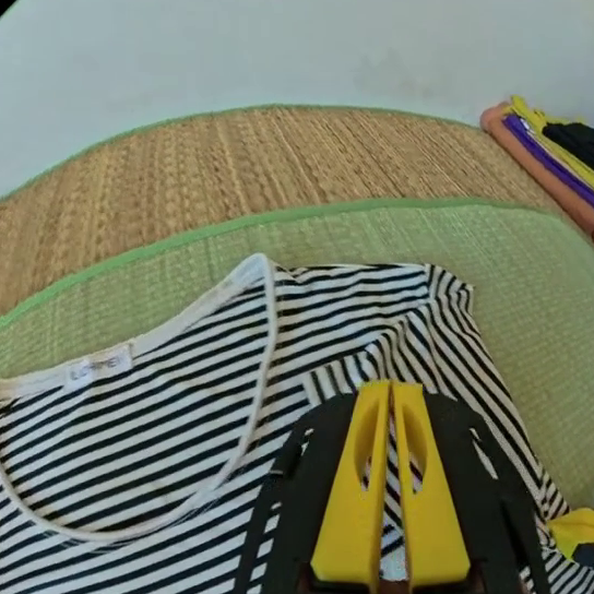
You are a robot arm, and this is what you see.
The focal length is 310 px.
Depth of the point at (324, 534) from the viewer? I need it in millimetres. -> The point at (324, 534) sits about 56 mm away.
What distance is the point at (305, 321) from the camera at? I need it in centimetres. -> Roughly 22.4 cm from the viewpoint.
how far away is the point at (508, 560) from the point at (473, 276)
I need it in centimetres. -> Around 27.7 cm, point to point.
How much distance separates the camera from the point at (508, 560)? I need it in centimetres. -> Roughly 3.6 cm.
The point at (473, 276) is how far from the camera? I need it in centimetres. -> Its depth is about 26.9 cm.
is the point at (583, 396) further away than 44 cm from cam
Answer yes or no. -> No.
